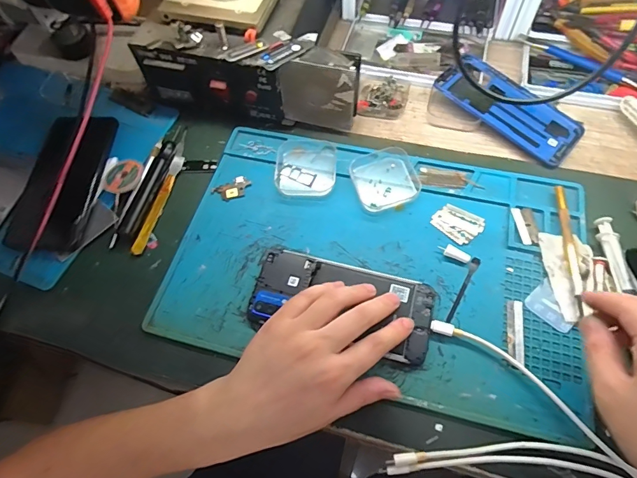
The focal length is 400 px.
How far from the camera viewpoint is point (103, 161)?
0.445 meters

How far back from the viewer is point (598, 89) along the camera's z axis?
1.534 feet

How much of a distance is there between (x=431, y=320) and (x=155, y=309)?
9.81 inches

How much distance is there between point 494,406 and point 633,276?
0.557 ft

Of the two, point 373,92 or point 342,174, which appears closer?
point 342,174

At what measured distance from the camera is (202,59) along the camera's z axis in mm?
412

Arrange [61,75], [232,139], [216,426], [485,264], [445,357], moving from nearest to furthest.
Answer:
[216,426] → [445,357] → [485,264] → [232,139] → [61,75]

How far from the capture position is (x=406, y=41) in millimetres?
522

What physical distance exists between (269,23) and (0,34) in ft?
1.508

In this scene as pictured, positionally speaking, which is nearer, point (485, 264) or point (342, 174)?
point (485, 264)

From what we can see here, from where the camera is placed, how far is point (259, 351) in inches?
12.05

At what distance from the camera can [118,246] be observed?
406mm

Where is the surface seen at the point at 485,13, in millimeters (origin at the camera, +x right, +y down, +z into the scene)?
(213, -287, 513)

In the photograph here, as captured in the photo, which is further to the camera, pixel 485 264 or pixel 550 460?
pixel 485 264

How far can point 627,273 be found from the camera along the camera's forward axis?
13.87 inches

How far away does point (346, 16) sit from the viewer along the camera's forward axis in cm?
54.7

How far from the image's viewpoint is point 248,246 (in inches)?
15.72

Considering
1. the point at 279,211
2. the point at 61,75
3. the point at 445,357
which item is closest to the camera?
the point at 445,357

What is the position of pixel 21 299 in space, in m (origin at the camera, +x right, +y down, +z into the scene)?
(-0.280, 0.057, 0.381)

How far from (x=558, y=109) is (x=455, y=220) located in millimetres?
199

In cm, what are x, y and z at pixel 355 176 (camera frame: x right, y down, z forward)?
(3.9, -6.6, 42.1)

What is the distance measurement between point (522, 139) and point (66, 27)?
1.744ft

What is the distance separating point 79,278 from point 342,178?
0.923 ft
